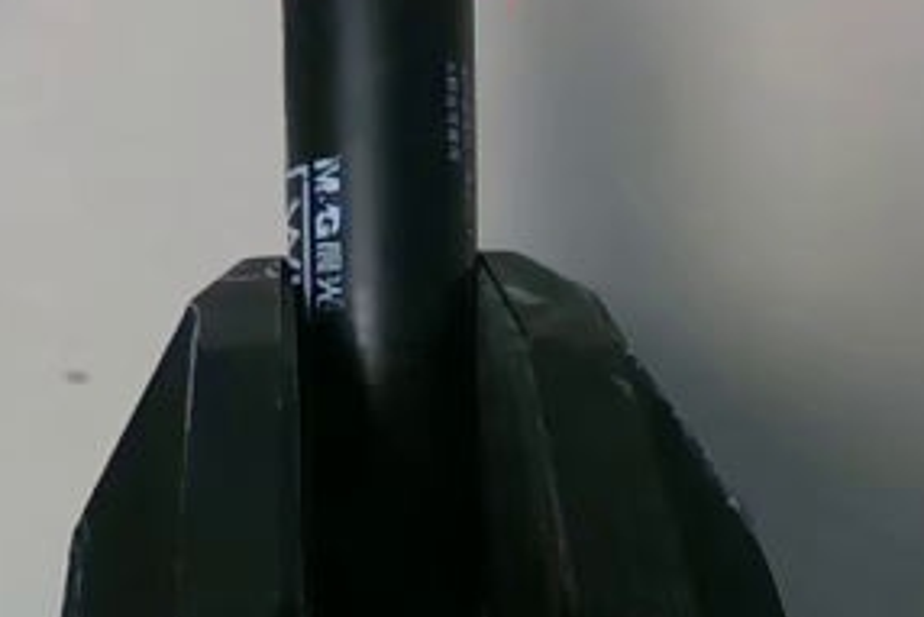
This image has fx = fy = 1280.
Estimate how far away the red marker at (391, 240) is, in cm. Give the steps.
Physical span ≈ 1.7 cm
Endpoints: (289, 240), (473, 240)
Span in pixels = 473 − 289 = 184 px
Depth = focal length × physical span ÷ span in pixels = 1280 × 1.7 ÷ 184 = 11.8 cm
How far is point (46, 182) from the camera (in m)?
0.187
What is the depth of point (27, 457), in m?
0.174
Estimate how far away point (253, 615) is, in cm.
7.8
